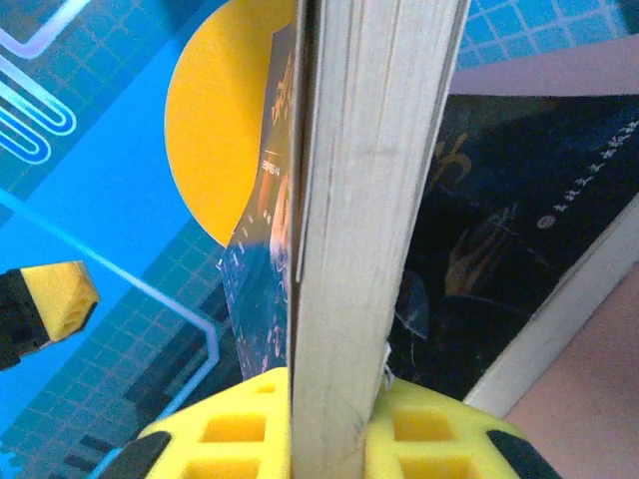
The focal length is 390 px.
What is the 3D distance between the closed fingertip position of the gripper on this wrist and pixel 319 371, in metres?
0.04

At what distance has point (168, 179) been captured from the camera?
2.005 feet

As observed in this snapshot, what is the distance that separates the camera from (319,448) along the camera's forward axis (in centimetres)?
6.2

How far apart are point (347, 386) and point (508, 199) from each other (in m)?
0.10

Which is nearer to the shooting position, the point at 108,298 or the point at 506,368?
the point at 506,368

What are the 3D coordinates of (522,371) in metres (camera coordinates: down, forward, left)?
(0.034, 0.103, -0.053)

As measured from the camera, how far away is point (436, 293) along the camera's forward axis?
131 mm

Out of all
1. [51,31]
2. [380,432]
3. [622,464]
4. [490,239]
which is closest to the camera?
[380,432]

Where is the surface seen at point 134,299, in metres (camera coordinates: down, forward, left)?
(0.093, 0.640, 0.307)

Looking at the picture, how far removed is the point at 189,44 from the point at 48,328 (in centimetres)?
22.2

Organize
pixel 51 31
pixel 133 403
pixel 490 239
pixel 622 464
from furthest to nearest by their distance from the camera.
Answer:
pixel 133 403, pixel 51 31, pixel 490 239, pixel 622 464

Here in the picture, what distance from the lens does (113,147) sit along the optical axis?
1.881 feet

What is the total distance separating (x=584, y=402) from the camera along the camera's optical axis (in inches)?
3.73

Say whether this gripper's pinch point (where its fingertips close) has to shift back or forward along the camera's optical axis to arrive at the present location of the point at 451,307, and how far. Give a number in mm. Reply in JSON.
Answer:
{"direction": "forward", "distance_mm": 29}

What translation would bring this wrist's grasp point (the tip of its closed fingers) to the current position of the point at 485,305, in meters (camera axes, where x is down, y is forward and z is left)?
(-0.016, 0.020, -0.046)

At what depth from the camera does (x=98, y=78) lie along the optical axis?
0.55 metres

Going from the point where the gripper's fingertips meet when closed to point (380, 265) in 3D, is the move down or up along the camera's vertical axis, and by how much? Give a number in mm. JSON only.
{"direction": "up", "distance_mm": 32}

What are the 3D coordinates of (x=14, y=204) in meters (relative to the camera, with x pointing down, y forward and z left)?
(-0.056, 0.548, 0.435)

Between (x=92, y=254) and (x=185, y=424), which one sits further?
(x=92, y=254)

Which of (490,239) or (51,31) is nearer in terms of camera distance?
(490,239)

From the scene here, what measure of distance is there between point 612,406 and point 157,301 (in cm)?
66.4

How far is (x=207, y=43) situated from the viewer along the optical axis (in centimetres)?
23.8

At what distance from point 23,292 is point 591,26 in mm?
509

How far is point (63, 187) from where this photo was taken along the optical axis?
22.19 inches

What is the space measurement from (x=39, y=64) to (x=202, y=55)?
0.43 m

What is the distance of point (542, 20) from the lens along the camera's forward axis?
14.41 inches

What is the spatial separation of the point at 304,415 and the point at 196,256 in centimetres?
63.3
